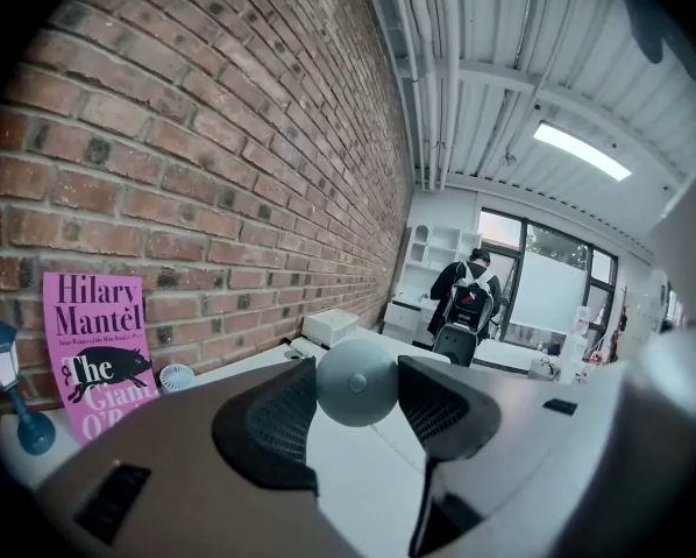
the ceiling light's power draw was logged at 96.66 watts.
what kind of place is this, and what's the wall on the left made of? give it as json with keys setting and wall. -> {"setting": "indoor room", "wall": "brick"}
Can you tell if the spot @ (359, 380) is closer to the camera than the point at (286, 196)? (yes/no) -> yes
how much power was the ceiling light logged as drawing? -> the ceiling light was logged at 96.66 watts.
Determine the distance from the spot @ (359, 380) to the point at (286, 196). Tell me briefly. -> 50 cm
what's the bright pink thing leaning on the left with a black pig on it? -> a hilary mantel book
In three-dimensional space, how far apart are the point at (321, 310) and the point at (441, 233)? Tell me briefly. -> 228 cm or so.
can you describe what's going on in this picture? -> it's a wide fisheye view from a gripper, with its dark jaws around a pale round object in the middle. a brick wall runs along the left with a pink book, a blue lamp-like item and a small white fan-like item in front of it. further back, someone wearing a backpack stands near shelves and windows.
